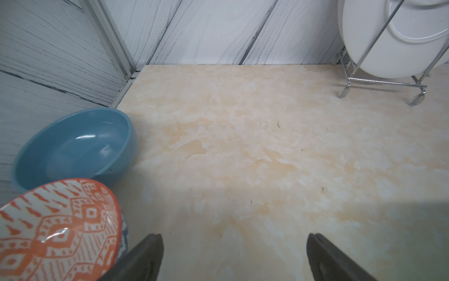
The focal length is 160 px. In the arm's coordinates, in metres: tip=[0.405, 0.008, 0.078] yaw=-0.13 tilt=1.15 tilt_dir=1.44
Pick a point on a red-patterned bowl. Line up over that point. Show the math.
Red-patterned bowl: at (61, 223)
Going straight down, the gripper lands at: (230, 253)
Offset right in the image ≈ -0.153 m
Offset up in the image ≈ 0.020 m
Image right, in the arm's axes = (cos(yaw), sin(yaw)) = (cos(-0.13), sin(-0.13)) = (0.992, -0.130)
Image up, in the arm's axes = (-sin(yaw), cos(yaw)) = (0.130, 0.992)
Move = offset right · image right + offset up · image up = -0.153 · (0.992, -0.130) + 0.020 · (0.130, 0.992) = (-0.149, 0.040) m
Goal = tip + move = (0.405, 0.008) + (-0.149, 0.040) = (0.256, 0.048) m
Distance to move = √((-0.149)² + 0.040²) = 0.154 m
Lined up to begin with (within 0.02 m)? 0.154 ≥ 0.02, so no
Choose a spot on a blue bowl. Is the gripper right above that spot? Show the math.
Blue bowl: at (86, 146)
Going straight down, the gripper lands at: (230, 253)
Offset right in the image ≈ -0.186 m
Offset up in the image ≈ 0.110 m
Image right, in the arm's axes = (cos(yaw), sin(yaw)) = (cos(-0.13), sin(-0.13)) = (0.992, -0.130)
Image up, in the arm's axes = (-sin(yaw), cos(yaw)) = (0.130, 0.992)
Move = offset right · image right + offset up · image up = -0.186 · (0.992, -0.130) + 0.110 · (0.130, 0.992) = (-0.170, 0.133) m
Goal = tip + move = (0.405, 0.008) + (-0.170, 0.133) = (0.235, 0.141) m
Distance to move = √((-0.170)² + 0.133²) = 0.216 m
Lined up (within 0.02 m)? 0.216 ≥ 0.02, so no
